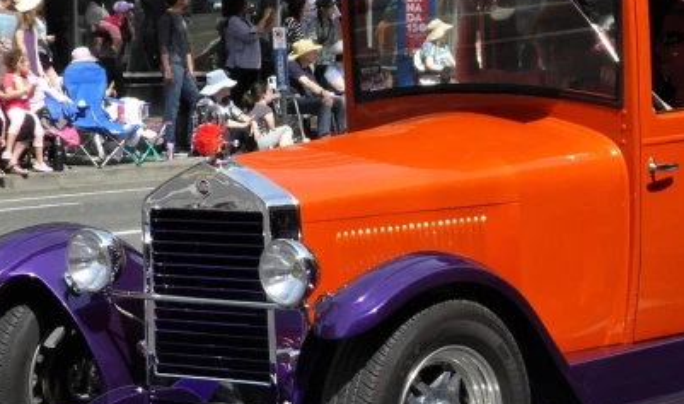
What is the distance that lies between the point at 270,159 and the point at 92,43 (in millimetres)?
16995

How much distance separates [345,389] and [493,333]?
1.82 feet

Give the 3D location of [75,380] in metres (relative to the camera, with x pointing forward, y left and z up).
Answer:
(7.27, 0.95, -0.64)

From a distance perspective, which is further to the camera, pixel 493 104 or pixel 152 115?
pixel 152 115

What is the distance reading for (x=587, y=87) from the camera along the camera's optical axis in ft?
23.0

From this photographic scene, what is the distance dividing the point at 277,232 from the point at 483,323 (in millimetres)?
703

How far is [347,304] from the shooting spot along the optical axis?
5972 mm

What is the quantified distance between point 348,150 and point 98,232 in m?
0.89

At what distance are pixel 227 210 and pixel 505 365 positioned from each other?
1.01m

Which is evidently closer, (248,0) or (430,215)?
(430,215)

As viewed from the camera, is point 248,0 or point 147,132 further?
point 248,0

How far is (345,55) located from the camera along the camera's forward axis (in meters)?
7.87

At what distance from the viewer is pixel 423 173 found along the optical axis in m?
6.60

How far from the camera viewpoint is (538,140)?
6.94 m

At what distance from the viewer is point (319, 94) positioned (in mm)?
21402

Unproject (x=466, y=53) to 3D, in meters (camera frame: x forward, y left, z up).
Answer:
(7.39, -0.46, 0.55)

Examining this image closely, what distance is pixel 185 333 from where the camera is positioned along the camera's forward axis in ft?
21.8

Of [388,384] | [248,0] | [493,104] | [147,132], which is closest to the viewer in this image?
[388,384]

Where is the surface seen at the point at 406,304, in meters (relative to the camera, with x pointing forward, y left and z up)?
(6.11, -0.20, -0.31)

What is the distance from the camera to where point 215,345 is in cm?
655

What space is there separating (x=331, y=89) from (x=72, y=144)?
9.23ft

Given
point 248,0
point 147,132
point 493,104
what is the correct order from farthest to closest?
point 248,0 → point 147,132 → point 493,104

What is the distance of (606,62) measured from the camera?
6.97 m
